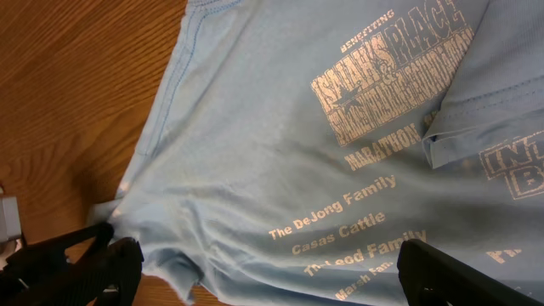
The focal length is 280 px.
Operator: please estimate depth for the fabric seen at x=342, y=140
Measure in cm.
Robot: 19.1 cm
